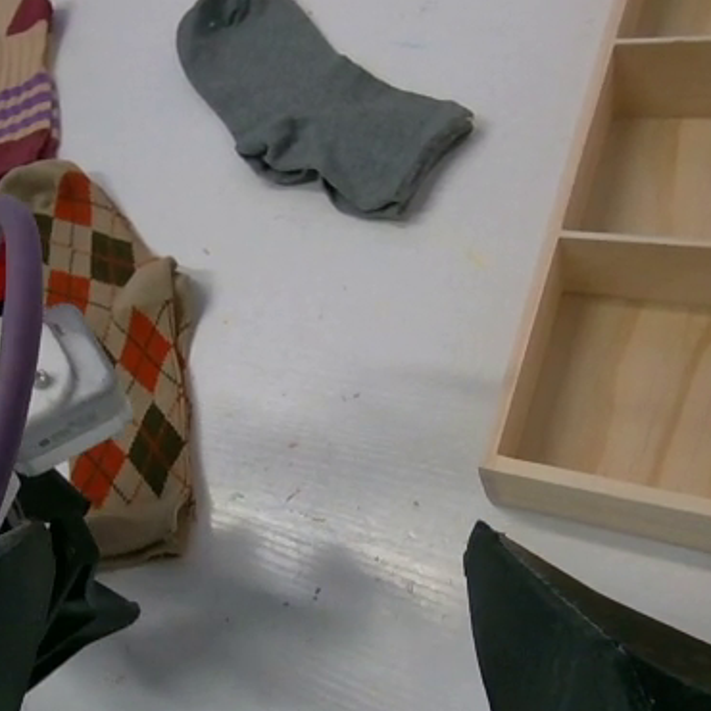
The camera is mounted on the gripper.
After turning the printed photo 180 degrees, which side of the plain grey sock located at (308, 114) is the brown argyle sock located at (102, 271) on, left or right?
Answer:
right
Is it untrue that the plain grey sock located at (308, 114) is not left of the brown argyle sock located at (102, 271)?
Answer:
no
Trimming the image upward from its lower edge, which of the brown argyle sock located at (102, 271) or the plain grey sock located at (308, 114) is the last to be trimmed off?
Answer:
the plain grey sock
